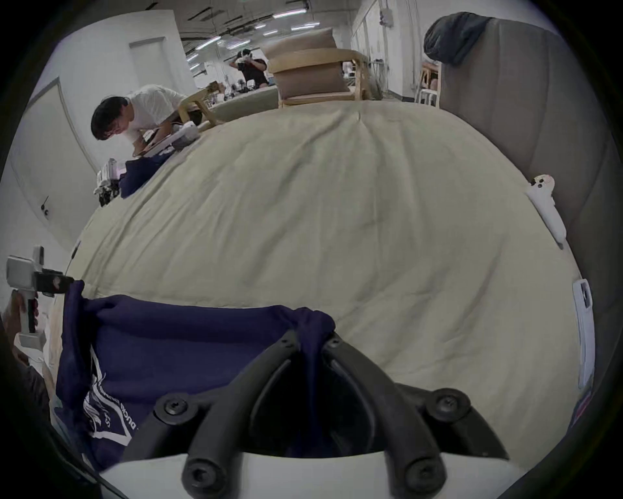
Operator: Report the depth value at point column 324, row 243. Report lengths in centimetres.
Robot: 15.5 cm
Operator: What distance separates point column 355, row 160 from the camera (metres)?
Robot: 0.226 m
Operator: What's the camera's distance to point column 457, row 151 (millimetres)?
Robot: 228 mm
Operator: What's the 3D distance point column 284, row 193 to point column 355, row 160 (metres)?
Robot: 0.108 m
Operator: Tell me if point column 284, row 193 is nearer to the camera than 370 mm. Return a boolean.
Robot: True
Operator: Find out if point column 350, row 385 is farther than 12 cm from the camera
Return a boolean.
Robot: False
